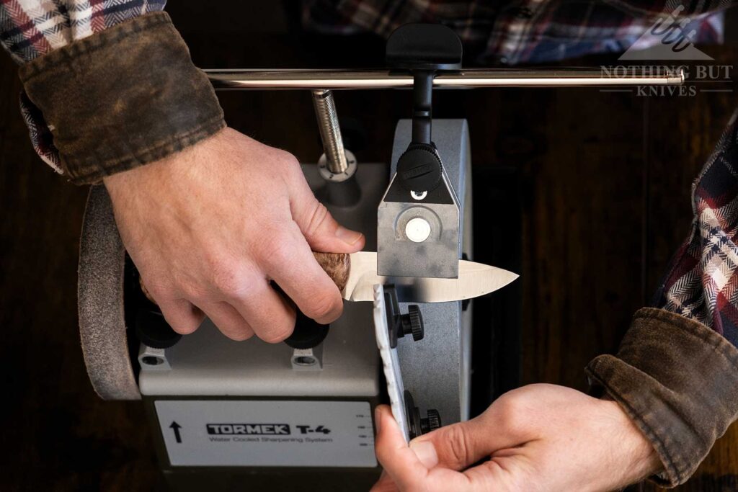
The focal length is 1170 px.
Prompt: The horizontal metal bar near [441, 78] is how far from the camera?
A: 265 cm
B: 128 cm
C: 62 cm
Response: C

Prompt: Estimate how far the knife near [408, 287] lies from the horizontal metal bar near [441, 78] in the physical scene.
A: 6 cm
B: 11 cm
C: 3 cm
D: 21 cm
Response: B

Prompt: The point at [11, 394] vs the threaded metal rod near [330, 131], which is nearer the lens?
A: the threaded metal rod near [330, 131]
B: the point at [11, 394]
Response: A

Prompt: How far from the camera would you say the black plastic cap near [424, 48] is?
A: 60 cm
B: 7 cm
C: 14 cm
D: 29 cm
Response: A

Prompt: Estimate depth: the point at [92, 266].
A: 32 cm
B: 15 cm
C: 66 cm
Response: C

